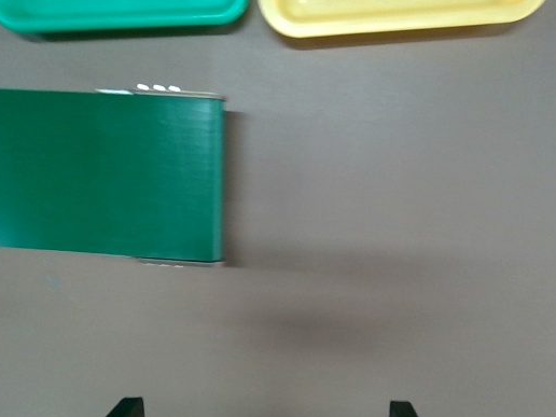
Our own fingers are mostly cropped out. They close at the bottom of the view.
Q: Measure how far the conveyor belt at <80, 170> is from the gripper's fingertips. No need to be exact. Use a full sentence.
A: The distance separating the conveyor belt at <80, 170> from the fingertips is 33 cm.
